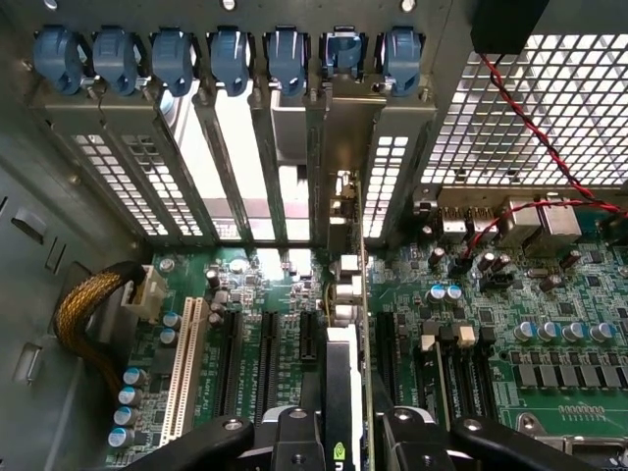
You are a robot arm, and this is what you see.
<question>how wide the blue clip is?</question>
<answer>around 0.012 m</answer>
<question>Which is further off, the motherboard or the blue clip?</question>
<answer>the motherboard</answer>
<question>How far is the blue clip at (225, 54) from the motherboard at (510, 324)?</question>
<answer>around 0.193 m</answer>
